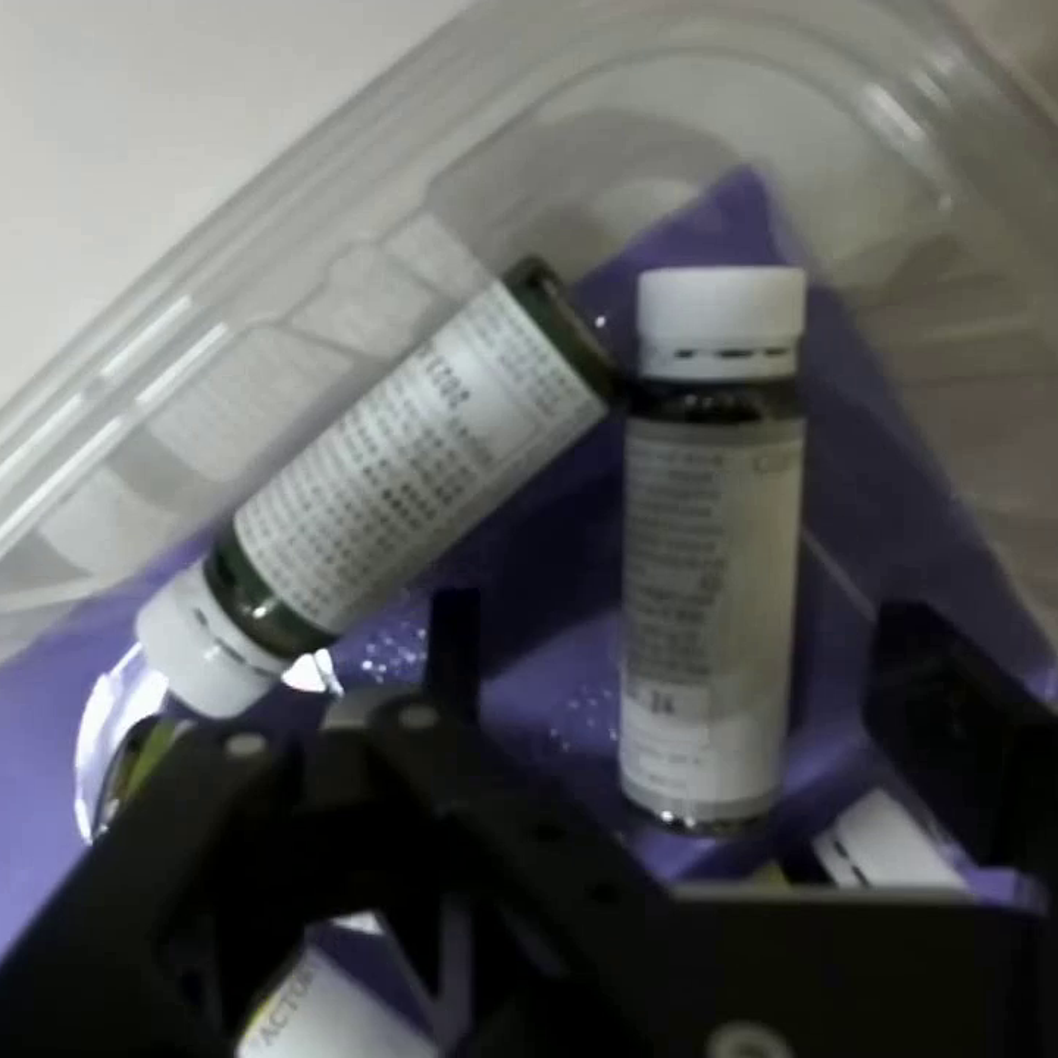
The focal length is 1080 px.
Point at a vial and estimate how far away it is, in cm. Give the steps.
Pixel: (719, 423)
Edges: (706, 832), (719, 268)
Size in the image = sqrt((719 - 706)^2 + (832 - 268)^2) = 564 px
Real size: about 8.2 cm
Distance from the camera = focal length * real size / size in the image = 1080 * 8.2 / 564 = 15.7 cm
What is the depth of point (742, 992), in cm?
7.5
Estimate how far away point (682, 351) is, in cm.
14.6
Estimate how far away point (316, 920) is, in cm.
11.8
